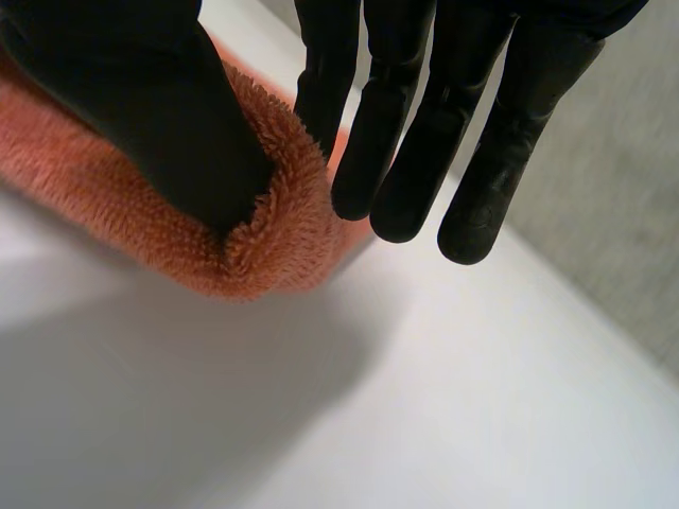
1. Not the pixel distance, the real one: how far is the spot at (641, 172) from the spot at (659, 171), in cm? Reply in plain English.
approx 1.8 cm
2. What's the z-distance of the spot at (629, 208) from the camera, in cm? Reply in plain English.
Maybe 52.9 cm.
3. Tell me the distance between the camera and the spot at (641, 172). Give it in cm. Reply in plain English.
About 51.6 cm.
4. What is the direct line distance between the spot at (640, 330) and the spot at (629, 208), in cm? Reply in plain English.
16.4 cm
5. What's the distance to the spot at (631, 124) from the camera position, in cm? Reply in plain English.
51.0 cm or so.
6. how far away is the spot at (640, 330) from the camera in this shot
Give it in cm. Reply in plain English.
Depth: 55.0 cm.
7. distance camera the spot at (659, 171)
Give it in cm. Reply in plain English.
Around 50.7 cm.
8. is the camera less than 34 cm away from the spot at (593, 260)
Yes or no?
No.
